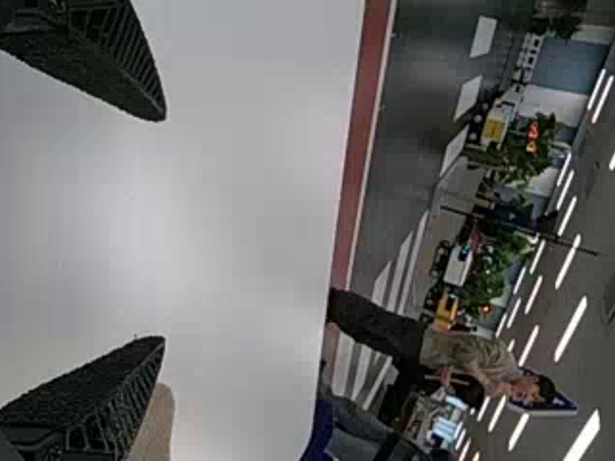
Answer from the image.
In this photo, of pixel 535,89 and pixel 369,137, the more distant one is pixel 535,89.
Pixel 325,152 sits 544 mm from the camera.
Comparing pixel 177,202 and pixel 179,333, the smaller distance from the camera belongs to pixel 177,202.
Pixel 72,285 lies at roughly 277 mm from the camera.
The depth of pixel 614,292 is 4893 mm.
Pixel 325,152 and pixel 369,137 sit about 2862 mm from each other.
